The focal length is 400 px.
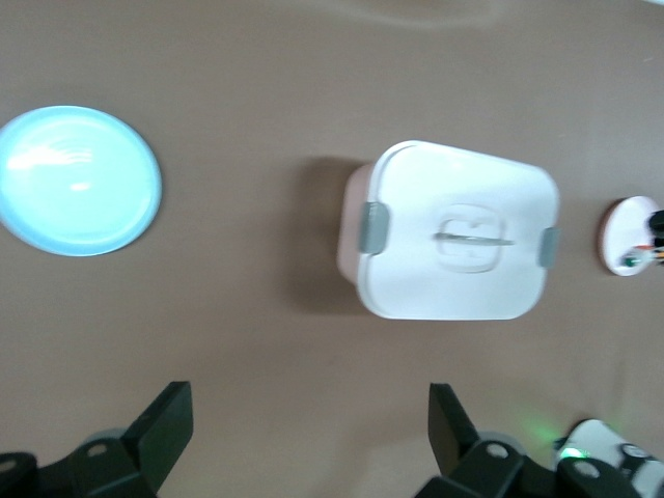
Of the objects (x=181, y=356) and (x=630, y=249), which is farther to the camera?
(x=630, y=249)

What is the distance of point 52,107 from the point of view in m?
0.48

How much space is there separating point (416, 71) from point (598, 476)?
676 millimetres

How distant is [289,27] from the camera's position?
1.902 ft

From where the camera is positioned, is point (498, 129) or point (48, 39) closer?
point (48, 39)

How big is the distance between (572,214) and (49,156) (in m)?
0.93

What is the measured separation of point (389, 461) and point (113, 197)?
2.187 feet

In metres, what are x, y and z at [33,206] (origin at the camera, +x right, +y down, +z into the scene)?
(-0.373, -0.058, 0.493)

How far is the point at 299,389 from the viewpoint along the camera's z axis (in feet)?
2.22

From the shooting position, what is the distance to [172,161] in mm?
550

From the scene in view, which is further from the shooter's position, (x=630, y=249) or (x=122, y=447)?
(x=630, y=249)

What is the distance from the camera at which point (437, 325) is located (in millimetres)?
764

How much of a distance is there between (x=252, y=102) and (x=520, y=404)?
824 mm

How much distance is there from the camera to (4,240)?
0.49m

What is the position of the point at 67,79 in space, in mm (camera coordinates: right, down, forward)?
(-330, -215, 492)

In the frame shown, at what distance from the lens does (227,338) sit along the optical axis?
61.8 centimetres

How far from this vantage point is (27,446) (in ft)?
1.77

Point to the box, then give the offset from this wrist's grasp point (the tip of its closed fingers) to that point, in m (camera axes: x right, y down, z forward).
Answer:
[451,233], offset (0.172, -0.089, 0.393)
